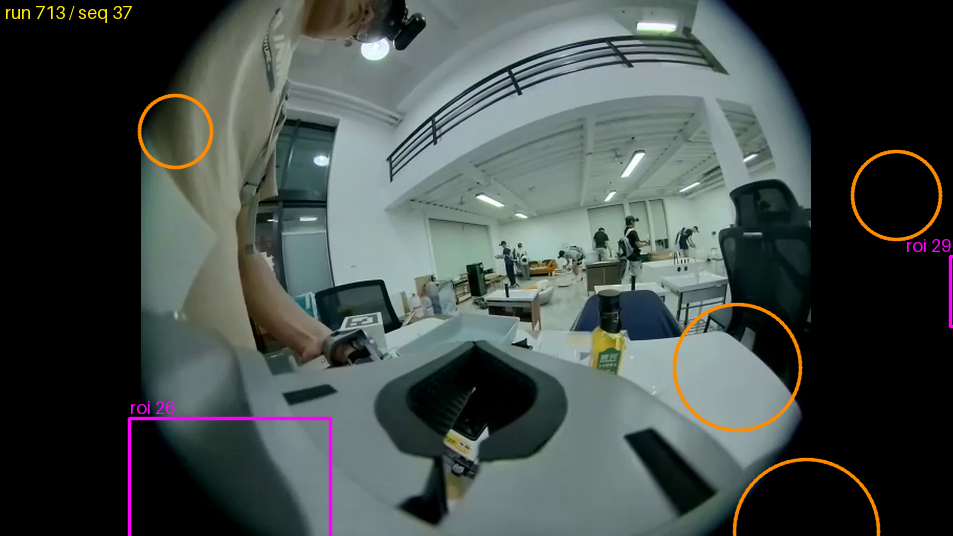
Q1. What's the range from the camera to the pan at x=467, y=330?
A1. 1.2 feet

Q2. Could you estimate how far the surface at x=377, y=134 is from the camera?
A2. 8.8 feet

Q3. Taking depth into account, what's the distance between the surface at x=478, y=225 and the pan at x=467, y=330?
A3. 18.4 feet

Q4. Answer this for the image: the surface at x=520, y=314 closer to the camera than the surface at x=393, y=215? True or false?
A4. true

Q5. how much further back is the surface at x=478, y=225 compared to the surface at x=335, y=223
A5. 11.6 feet

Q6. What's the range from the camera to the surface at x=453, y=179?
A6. 9.3 feet

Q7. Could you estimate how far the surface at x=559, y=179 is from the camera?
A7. 10.3 feet

